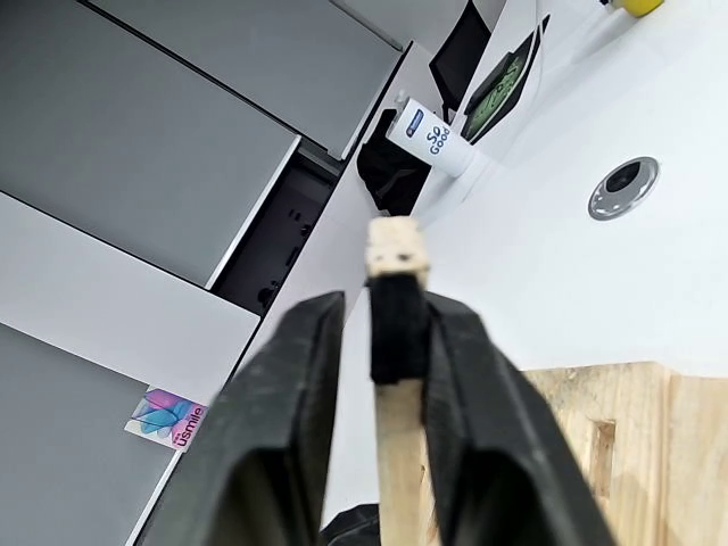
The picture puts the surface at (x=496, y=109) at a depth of 27.8 inches.
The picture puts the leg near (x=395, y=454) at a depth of 3.6 inches.
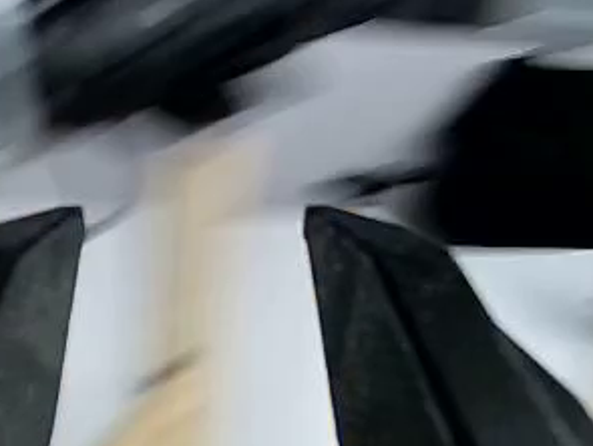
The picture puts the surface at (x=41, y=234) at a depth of 3.0 inches.
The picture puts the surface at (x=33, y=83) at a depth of 7.4 inches.
